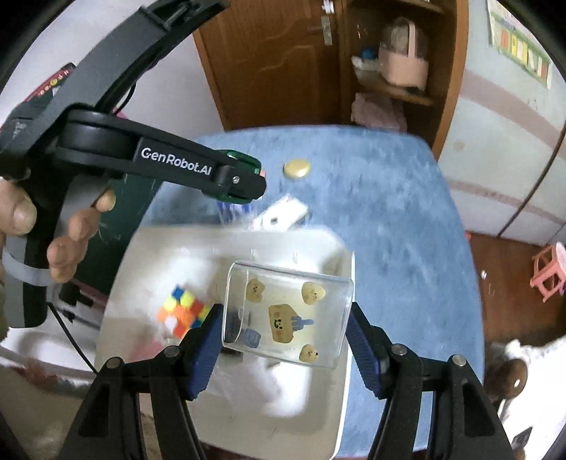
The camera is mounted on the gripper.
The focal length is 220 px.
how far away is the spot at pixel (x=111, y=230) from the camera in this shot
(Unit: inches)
18 inches
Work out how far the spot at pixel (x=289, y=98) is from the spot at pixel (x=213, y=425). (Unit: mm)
1538 millimeters
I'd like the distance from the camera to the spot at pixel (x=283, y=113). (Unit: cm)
127 centimeters
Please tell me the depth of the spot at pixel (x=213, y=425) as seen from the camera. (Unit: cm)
20 centimeters
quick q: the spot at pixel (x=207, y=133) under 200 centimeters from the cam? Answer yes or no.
yes
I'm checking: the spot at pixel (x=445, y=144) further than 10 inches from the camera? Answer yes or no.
yes
